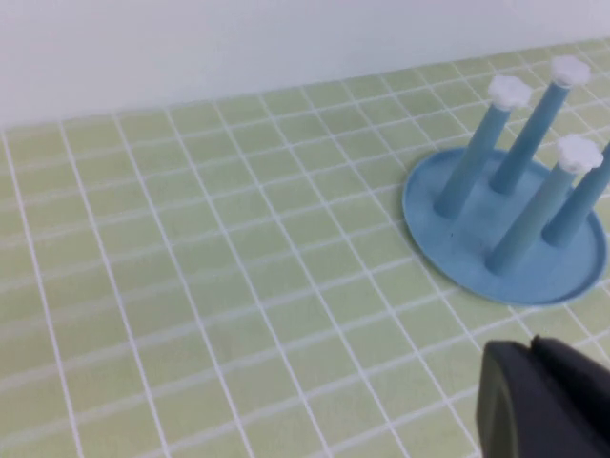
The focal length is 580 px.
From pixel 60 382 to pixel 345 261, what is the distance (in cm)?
22.6

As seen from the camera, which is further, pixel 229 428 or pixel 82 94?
pixel 82 94

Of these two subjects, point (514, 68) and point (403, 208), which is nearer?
point (403, 208)

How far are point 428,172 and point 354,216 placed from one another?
0.10 meters

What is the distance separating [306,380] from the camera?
0.40 metres

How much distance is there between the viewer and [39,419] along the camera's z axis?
0.36 meters

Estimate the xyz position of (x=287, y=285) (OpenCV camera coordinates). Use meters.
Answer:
(-0.015, 0.040, 0.452)

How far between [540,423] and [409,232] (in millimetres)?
427

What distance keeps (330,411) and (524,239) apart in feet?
0.68

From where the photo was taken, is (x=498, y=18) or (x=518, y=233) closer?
(x=518, y=233)

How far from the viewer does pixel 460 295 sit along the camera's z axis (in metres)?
0.47

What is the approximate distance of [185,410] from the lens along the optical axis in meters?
0.38

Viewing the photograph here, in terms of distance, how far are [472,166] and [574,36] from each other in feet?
1.28

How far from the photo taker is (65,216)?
1.536 feet

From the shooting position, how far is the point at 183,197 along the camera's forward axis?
1.633 feet

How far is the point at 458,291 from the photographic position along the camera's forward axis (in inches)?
18.53

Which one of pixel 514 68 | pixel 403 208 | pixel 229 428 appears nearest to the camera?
pixel 229 428

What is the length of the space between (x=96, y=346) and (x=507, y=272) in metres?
0.32

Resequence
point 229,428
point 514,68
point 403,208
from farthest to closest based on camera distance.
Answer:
1. point 514,68
2. point 403,208
3. point 229,428

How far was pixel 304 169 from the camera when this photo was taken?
53.9 centimetres

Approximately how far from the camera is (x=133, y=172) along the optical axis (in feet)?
1.67

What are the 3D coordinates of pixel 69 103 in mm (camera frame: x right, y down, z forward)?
(-213, -117, 523)

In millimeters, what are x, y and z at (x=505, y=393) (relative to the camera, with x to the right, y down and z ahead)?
(33, 26, 97)
